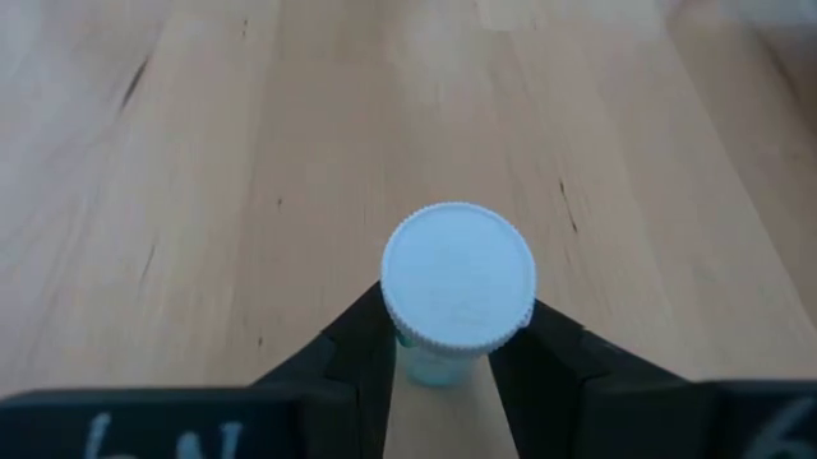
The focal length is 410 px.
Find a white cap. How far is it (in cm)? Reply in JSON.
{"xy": [457, 268], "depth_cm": 7.0}
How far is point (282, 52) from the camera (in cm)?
17.5
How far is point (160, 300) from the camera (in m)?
0.122
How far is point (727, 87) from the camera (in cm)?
18.4
